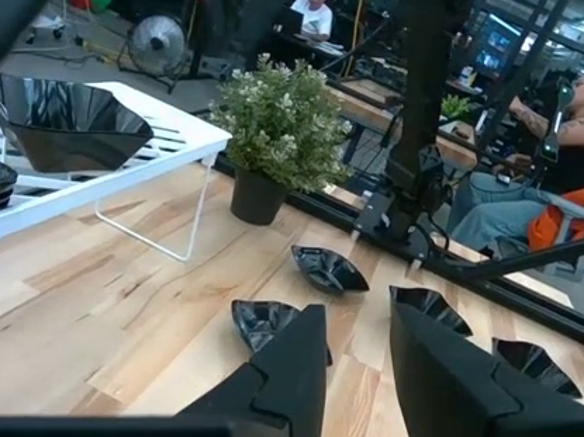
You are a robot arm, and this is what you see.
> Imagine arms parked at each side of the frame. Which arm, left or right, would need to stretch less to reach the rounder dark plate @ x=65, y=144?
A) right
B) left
B) left
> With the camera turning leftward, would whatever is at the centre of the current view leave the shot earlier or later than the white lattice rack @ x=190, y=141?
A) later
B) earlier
B) earlier
